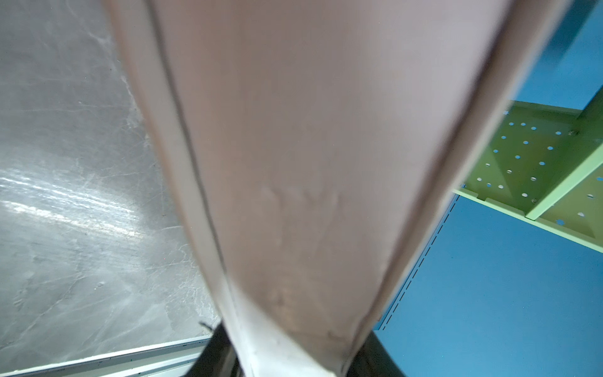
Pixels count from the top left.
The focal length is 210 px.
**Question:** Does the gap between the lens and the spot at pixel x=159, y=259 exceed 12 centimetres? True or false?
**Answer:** True.

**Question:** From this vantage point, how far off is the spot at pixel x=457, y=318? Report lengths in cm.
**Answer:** About 66.1 centimetres.

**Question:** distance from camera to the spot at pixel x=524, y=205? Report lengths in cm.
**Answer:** About 32.9 centimetres.

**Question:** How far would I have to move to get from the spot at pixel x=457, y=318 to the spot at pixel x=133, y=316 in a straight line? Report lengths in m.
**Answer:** About 0.851 metres.

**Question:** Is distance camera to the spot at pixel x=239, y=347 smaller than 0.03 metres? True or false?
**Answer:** False.

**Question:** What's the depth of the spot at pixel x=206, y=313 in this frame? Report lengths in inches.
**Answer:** About 12.8 inches.

